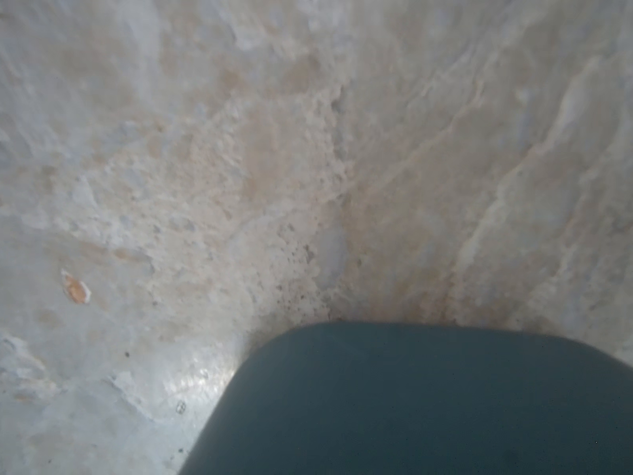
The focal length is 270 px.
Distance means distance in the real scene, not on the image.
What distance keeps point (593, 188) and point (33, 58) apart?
0.556 feet

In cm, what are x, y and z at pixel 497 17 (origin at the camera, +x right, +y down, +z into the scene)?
(4.9, -5.6, 7.7)

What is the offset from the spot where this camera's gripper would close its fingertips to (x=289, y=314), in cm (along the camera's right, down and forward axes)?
(-1.0, -3.1, 0.2)

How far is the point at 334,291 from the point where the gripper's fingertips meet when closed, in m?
0.039

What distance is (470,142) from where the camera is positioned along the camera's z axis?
82mm

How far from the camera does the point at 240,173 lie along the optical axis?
0.275 feet

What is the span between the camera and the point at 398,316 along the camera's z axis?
93 millimetres

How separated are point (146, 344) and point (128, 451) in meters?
0.049

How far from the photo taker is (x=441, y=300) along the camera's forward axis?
0.092 meters

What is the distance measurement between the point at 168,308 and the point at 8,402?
76 mm

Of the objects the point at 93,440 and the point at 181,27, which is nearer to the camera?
the point at 181,27

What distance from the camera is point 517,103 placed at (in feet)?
0.264

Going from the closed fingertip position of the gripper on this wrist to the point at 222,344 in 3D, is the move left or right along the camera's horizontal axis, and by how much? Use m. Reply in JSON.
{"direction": "left", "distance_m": 0.034}

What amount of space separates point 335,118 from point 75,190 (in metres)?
0.083

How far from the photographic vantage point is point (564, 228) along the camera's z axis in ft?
0.286

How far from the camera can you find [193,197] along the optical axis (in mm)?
85

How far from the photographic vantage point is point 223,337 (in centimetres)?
9.4

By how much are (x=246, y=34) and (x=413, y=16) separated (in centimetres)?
4.6

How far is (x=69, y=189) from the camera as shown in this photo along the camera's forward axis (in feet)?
0.277

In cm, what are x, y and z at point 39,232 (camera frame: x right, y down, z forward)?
(-8.9, -0.2, 8.7)

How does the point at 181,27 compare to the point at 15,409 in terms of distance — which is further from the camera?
the point at 15,409

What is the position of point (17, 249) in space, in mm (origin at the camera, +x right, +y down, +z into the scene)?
(-98, 4, 88)

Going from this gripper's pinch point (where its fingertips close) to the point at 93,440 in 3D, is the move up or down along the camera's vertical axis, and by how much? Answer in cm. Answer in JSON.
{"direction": "down", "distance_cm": 1.9}

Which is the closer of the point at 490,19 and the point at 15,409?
the point at 490,19

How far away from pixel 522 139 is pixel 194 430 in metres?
0.150
